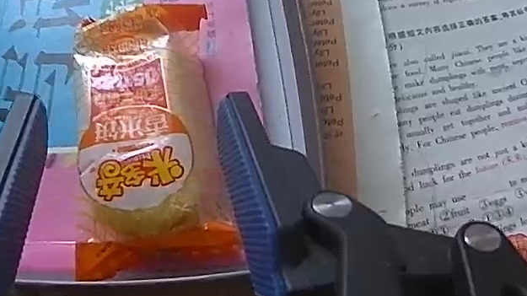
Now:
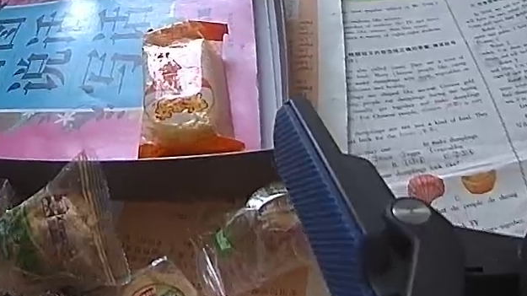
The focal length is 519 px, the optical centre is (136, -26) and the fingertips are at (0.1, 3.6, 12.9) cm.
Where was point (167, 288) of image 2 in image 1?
out of view
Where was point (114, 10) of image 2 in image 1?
out of view
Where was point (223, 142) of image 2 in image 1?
[210, 236]
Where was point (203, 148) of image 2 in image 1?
[178, 245]
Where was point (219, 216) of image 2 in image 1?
out of view
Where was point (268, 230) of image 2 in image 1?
out of view
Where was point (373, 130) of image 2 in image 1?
[439, 165]
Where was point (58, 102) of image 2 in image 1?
out of view
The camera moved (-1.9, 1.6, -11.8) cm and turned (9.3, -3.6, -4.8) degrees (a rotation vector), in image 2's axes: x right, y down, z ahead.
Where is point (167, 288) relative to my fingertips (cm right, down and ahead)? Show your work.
Same point in image 1: out of view, so can't triangulate
Depth by eye ≈ 18.5 cm
Right of the camera ≈ 1.3 cm
Down from the camera ≈ 13.0 cm
Offset = (right, down, depth) - fingertips = (1.3, 13.0, 18.5) - (0.1, 3.6, 12.9) = (1.2, 9.4, 5.6) cm
If I closed now, would that point be between the fingertips? no
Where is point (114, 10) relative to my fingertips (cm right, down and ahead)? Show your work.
Same point in image 1: out of view, so can't triangulate
Depth by eye ≈ 37.8 cm
Right of the camera = (x - centre x) × depth / focal length = (114 - 136) × 37.8 / 519 = -1.6 cm
Down from the camera = (y - centre y) × depth / focal length = (10 - (-26)) × 37.8 / 519 = 2.6 cm
Offset = (right, down, depth) - fingertips = (-1.6, 2.6, 37.8) - (0.1, 3.6, 12.9) = (-1.7, -1.0, 24.9) cm
If I closed now, would that point be between the fingertips? no
